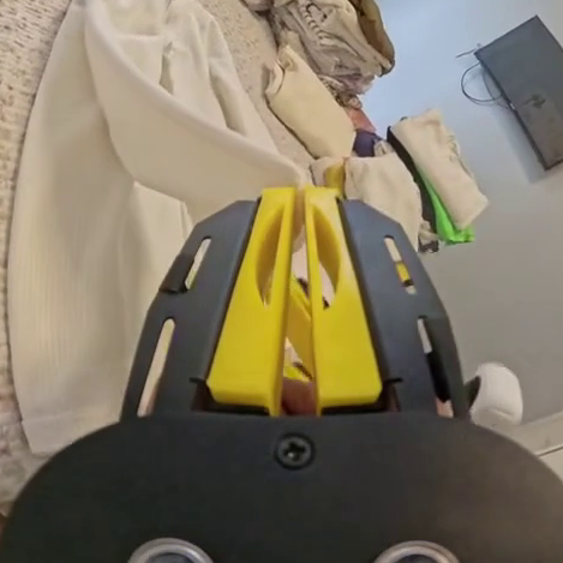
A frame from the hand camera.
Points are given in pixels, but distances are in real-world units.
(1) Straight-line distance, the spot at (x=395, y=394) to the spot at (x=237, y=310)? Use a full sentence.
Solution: The real-world distance between the spot at (x=395, y=394) and the spot at (x=237, y=310) is approximately 1.6 inches.
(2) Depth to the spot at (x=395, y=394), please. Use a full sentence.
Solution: The distance between the lens and the spot at (x=395, y=394) is 2.6 inches.
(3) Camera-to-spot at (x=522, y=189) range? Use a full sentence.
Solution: The z-distance from the camera to the spot at (x=522, y=189) is 79.0 inches.
